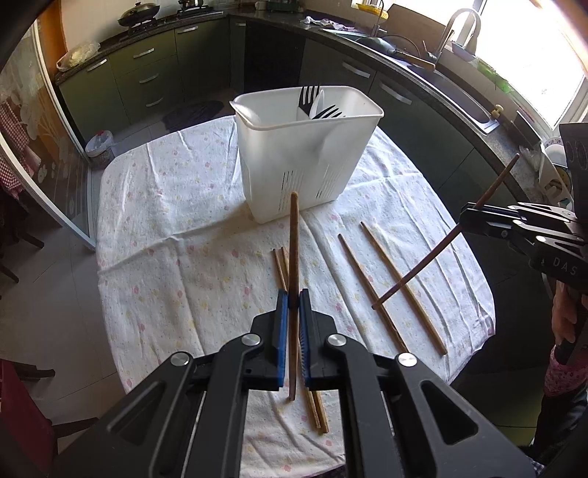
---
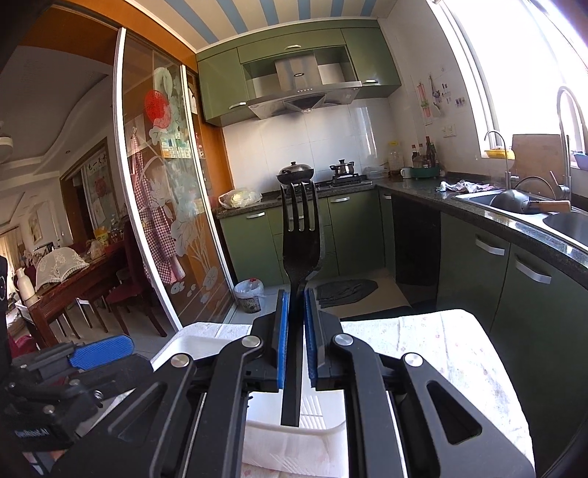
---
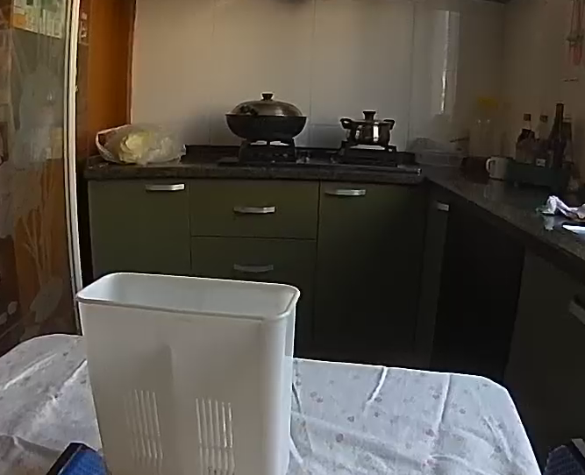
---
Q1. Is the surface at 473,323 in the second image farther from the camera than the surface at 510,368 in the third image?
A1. no

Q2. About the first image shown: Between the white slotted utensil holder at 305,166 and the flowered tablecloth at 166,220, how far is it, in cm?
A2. around 20.4 centimetres

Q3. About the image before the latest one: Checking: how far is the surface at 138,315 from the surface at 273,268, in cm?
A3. around 161.9 centimetres

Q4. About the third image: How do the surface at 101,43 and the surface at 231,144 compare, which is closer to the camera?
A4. the surface at 101,43

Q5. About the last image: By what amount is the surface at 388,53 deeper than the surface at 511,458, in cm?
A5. around 195.8 centimetres

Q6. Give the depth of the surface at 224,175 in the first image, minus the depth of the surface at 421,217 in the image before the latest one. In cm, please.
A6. -61.3 centimetres

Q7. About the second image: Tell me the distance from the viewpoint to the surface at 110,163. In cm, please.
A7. around 223.3 centimetres

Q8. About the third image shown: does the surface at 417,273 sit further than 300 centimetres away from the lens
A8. no

